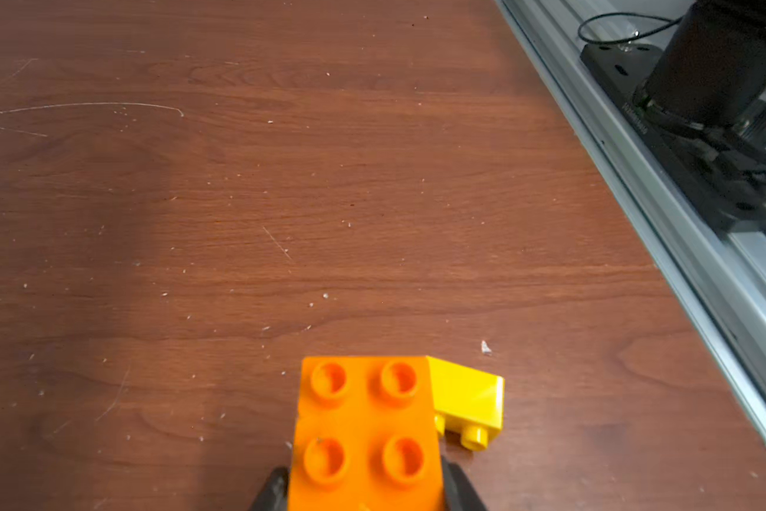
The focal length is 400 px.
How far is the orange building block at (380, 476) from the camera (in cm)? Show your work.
True size ~ 3.2 cm
Endpoints: (291, 476), (441, 476)
Size in the image = 441 - 291 = 150 px
Depth = focal length * true size / size in the image = 400 * 3.2 / 150 = 8.5 cm
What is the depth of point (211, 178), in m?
0.219
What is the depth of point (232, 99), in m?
0.262
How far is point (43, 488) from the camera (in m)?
0.133
